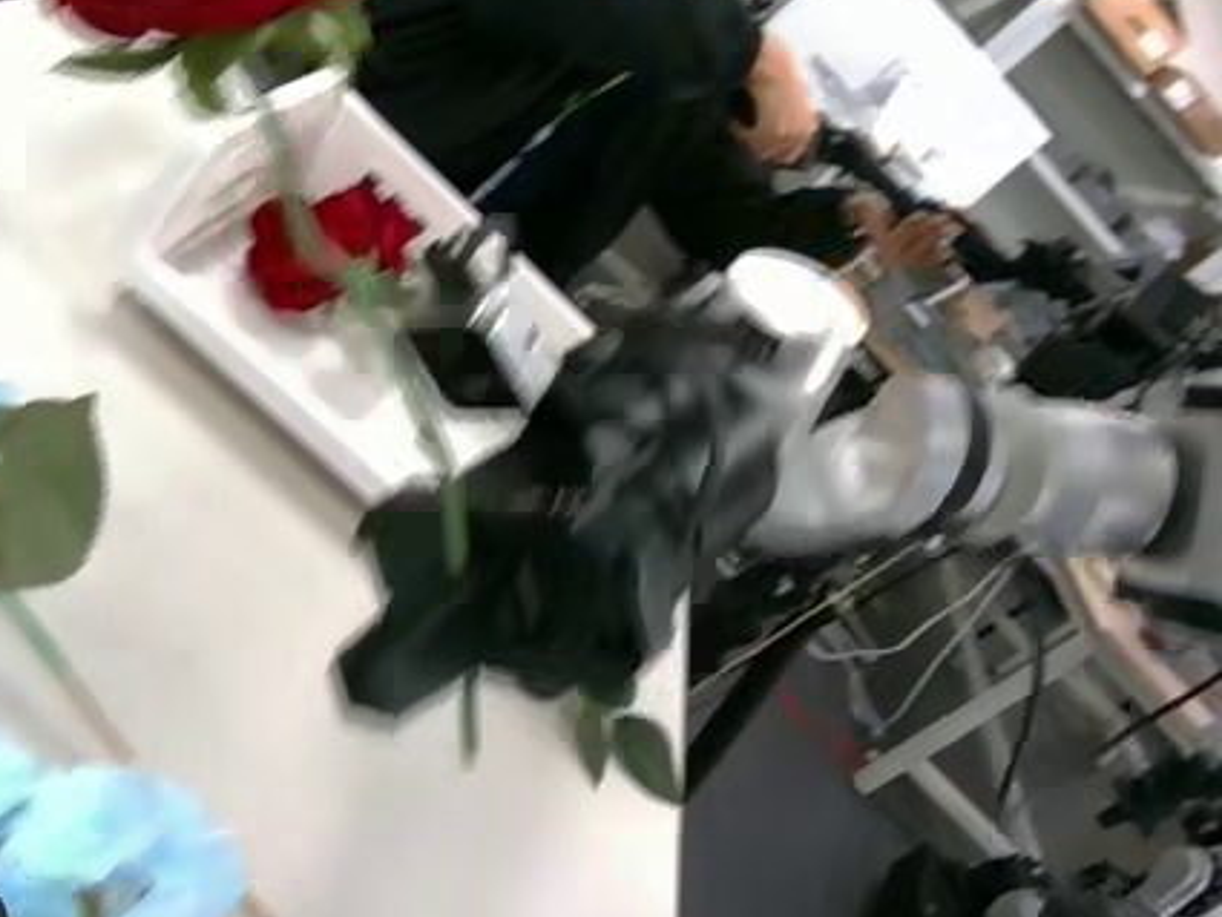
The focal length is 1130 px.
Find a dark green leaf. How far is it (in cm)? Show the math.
Position in the image: (645, 754)
Endpoints: (633, 716), (653, 794)
Size in the image = √((653 − 633)² + (794 − 716)²) = 81 px
Real size ≈ 5.3 cm
Distance from the camera = focal length × real size / size in the image = 1130 × 5.3 / 81 = 73.9 cm
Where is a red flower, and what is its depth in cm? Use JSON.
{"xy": [366, 222], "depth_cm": 85.3}
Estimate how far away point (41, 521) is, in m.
0.522
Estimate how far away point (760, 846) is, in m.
2.352
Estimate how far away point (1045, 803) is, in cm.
356.1
